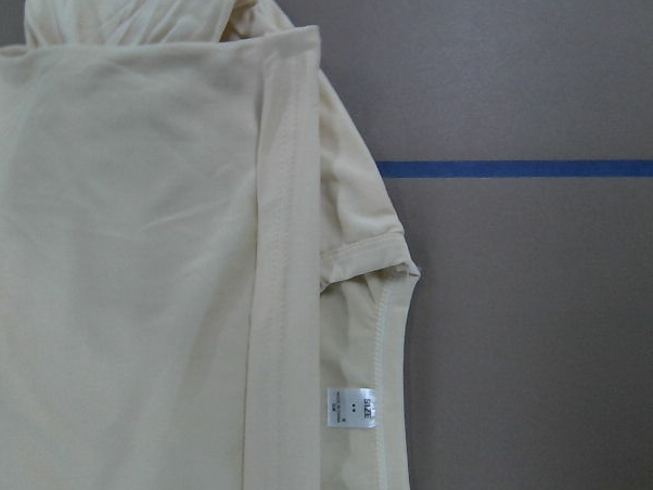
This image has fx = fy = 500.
Guess how far the surface at (442, 302) is from the lens. -> About 28 centimeters
Estimate the true distance between the surface at (557, 451) and the surface at (442, 302). -> About 10 centimeters
camera to the surface at (365, 374) distance pls -> About 27 centimeters
Estimate depth: the surface at (557, 451). -> About 26 centimeters
